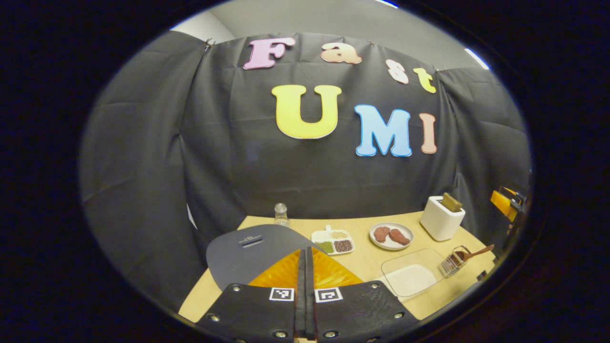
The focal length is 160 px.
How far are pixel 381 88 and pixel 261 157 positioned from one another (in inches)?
31.83

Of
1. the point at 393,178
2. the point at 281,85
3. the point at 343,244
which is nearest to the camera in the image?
the point at 343,244

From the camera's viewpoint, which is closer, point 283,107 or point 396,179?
point 283,107

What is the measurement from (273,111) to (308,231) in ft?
2.221

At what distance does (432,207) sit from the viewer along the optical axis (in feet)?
1.793

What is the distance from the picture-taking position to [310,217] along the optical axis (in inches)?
33.08

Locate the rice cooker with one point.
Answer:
(252,247)

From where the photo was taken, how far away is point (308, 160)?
0.751 m

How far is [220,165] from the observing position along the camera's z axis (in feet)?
2.333

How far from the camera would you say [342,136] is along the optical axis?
0.729 metres

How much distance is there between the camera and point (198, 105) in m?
0.607

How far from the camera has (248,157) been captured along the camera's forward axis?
723 millimetres

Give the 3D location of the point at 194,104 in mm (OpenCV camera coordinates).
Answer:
(-635, -463, 599)

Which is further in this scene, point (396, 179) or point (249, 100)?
point (396, 179)

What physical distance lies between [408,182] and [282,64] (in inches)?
43.34

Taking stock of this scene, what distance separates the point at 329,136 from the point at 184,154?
0.800 meters

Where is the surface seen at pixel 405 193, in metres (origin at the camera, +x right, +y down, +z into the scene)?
(0.659, 0.132, 0.846)

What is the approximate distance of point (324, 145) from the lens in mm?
736
